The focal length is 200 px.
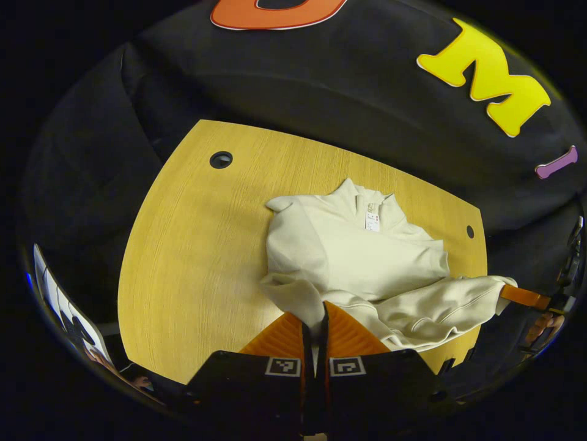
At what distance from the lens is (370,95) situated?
21.5cm

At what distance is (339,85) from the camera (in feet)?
0.706

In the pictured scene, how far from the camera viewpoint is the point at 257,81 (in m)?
0.232

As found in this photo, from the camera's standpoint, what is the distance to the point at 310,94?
0.799ft

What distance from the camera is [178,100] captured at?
0.900 ft

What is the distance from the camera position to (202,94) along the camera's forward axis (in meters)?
0.262
